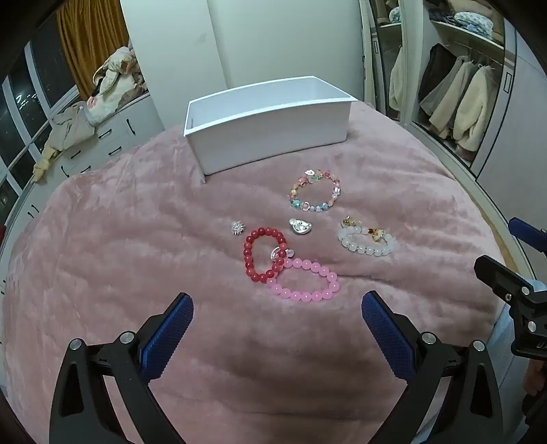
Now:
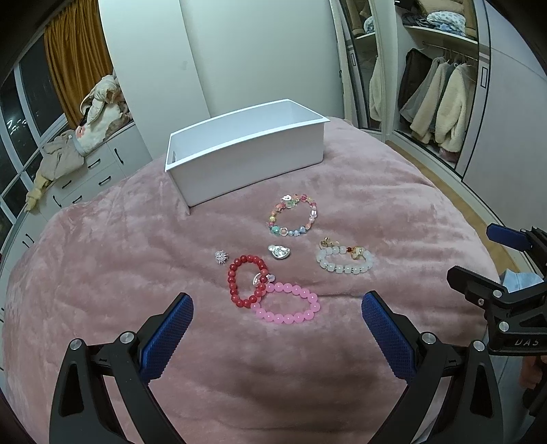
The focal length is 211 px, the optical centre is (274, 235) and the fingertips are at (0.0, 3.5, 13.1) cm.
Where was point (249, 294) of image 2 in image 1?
[265, 268]
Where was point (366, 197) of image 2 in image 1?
[389, 180]
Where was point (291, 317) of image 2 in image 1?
[309, 295]
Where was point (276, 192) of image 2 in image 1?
[297, 166]
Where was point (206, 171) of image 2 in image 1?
[225, 139]
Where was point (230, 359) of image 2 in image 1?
[239, 337]
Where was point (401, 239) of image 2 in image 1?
[422, 227]
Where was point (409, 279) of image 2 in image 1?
[427, 268]
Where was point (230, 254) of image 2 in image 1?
[247, 225]
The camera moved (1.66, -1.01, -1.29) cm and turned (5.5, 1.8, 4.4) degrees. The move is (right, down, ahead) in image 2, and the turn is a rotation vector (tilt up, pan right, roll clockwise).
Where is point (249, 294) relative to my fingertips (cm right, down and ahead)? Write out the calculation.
Same point in image 1: (265, 268)
Lens distortion: too large to triangulate
Depth ≈ 25.7 cm
Right of the camera ≈ -3.3 cm
Down from the camera ≈ 7.5 cm
From the fingertips = (right, down, depth) - fingertips = (-3.3, 7.5, 25.7) - (0.0, 3.5, 13.1) = (-3.3, 4.0, 12.6) cm
Between the fingers? no
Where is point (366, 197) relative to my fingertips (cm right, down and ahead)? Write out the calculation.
Same point in image 1: (389, 180)
Lens distortion: too large to triangulate
Depth ≈ 31.0 cm
Right of the camera ≈ 14.6 cm
Down from the camera ≈ -6.1 cm
From the fingertips = (right, down, depth) - fingertips = (14.6, -6.1, 31.0) - (0.0, 3.5, 13.1) = (14.6, -9.6, 17.9) cm
Between the fingers? no
